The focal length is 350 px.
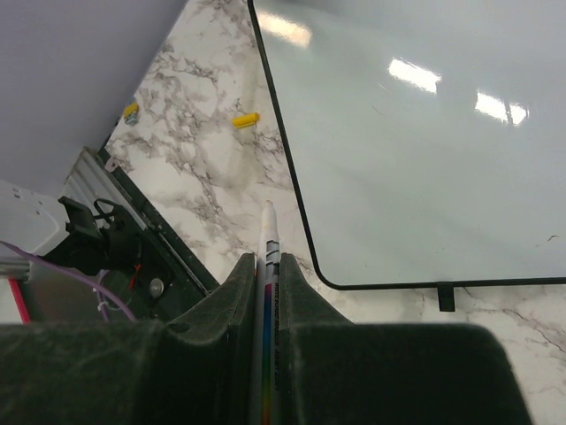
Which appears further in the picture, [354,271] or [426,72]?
[354,271]

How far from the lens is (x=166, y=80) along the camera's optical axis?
0.61m

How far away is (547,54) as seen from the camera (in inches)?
8.87

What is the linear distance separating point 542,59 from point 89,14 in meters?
0.66

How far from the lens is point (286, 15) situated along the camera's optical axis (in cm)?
28.7

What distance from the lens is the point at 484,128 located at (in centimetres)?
25.4

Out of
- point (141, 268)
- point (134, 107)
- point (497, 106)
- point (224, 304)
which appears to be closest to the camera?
point (224, 304)

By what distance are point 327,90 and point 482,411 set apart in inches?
11.34

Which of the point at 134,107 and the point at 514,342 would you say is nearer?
the point at 514,342

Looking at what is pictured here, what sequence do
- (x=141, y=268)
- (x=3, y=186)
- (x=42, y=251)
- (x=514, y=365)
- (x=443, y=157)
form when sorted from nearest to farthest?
(x=443, y=157), (x=514, y=365), (x=3, y=186), (x=42, y=251), (x=141, y=268)

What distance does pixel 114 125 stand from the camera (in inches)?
28.19

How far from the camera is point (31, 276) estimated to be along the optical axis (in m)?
0.72

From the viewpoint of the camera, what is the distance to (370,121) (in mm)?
286

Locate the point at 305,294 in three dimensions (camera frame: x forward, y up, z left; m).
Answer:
(0.097, -0.022, -0.006)

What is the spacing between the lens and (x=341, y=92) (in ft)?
0.94

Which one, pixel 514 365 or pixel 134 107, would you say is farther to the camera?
pixel 134 107

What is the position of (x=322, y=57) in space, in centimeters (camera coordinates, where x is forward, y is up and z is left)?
(28.6, 12.9, -3.1)

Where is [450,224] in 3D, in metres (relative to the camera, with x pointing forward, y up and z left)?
(0.285, -0.008, -0.136)

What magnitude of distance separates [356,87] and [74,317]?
621 mm

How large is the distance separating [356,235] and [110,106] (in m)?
0.61

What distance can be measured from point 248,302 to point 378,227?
0.774 ft

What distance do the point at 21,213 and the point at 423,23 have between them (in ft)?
1.44

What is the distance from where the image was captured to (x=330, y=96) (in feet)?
0.96
